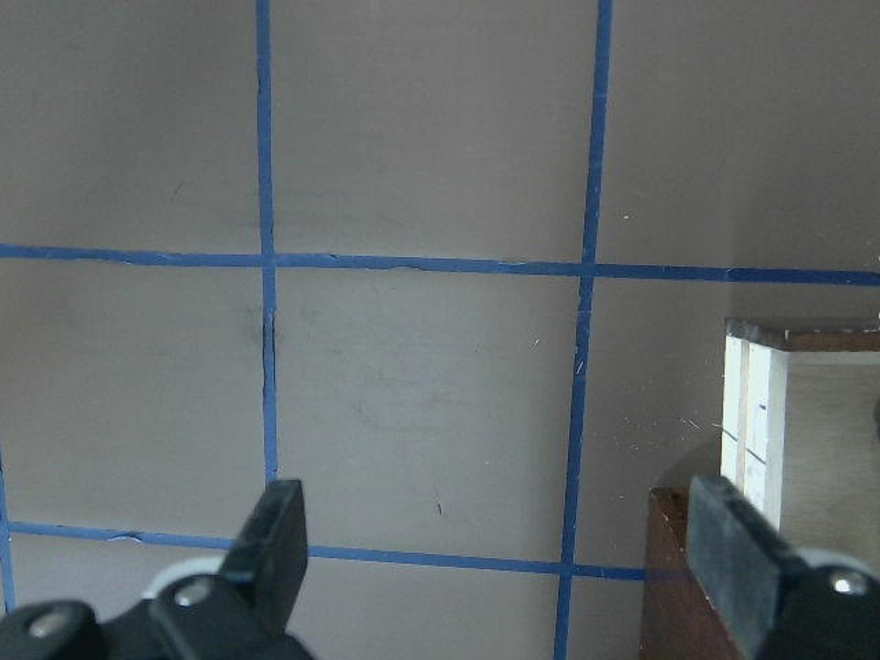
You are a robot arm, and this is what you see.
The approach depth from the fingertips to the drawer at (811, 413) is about 19 cm.
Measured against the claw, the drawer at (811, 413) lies right.
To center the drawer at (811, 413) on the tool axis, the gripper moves 18 cm to the right and 5 cm down.
